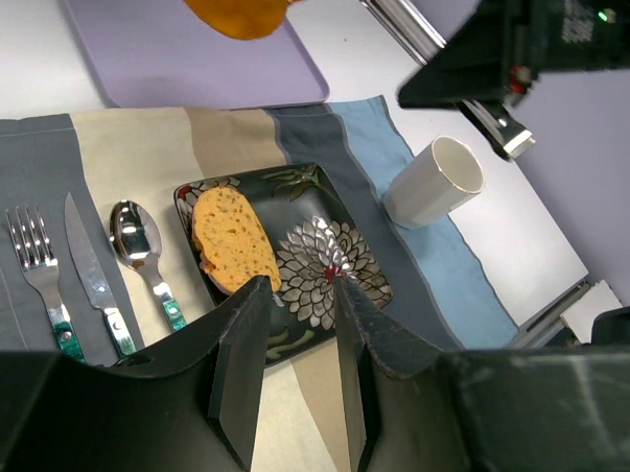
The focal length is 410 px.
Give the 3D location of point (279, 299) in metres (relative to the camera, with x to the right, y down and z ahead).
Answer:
(-0.035, 0.062, 0.402)

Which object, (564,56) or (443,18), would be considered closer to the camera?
(564,56)

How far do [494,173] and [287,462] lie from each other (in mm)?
597

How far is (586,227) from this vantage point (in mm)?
738

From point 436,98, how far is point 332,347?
248 millimetres

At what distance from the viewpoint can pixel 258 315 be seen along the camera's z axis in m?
0.128

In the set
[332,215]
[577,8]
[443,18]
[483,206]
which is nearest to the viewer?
[577,8]

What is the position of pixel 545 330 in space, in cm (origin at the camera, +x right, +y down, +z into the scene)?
(33.7, 13.8, 59.0)

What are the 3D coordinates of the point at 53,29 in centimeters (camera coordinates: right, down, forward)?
(-27.6, -21.8, 42.9)

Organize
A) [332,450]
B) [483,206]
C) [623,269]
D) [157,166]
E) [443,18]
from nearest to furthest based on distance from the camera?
[332,450] → [157,166] → [483,206] → [623,269] → [443,18]

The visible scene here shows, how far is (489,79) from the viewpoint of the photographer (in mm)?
298

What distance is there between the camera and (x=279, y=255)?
0.427 meters

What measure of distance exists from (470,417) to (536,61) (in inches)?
12.30

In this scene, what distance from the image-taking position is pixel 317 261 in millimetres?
446

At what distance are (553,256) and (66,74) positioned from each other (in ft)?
2.446

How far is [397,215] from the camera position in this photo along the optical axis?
528mm

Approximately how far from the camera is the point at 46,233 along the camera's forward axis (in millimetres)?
332

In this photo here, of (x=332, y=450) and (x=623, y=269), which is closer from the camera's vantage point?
(x=332, y=450)

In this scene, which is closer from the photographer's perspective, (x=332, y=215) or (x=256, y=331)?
(x=256, y=331)

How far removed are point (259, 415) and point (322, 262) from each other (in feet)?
0.556

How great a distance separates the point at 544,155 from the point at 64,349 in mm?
809

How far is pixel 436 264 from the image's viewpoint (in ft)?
1.768

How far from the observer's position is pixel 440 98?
31.3cm
